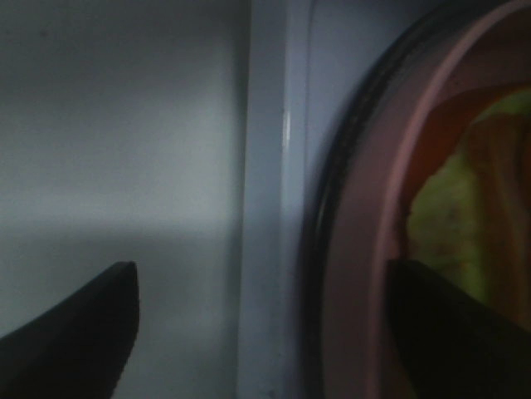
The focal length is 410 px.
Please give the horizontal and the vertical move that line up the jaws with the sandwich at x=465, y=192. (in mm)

Right by 62 mm and up by 24 mm.

